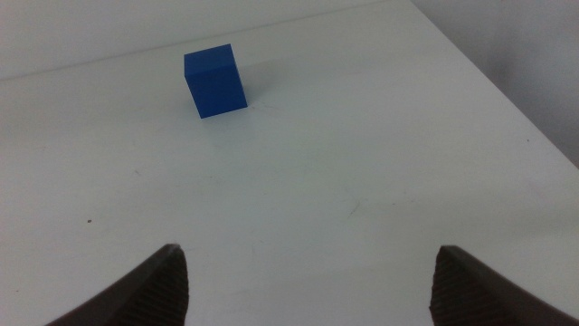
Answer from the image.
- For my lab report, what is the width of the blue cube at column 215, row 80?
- roughly 2.0 inches
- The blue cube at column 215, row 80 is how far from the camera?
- roughly 16.2 inches
